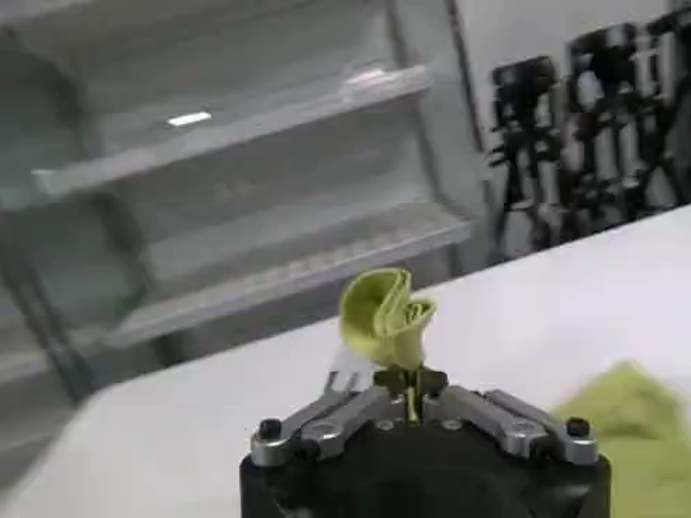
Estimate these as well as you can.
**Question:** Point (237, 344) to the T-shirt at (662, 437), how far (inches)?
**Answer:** 52.0in or so.

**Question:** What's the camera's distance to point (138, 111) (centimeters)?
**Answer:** Roughly 133.3cm from the viewpoint.

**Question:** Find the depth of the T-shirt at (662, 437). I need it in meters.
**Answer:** Looks like 0.294m.

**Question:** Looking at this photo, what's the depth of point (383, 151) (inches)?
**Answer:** 54.9in.

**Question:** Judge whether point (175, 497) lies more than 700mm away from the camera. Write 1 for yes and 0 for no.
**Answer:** 0

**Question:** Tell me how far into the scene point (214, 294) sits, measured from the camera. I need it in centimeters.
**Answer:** It's 116.1cm away.

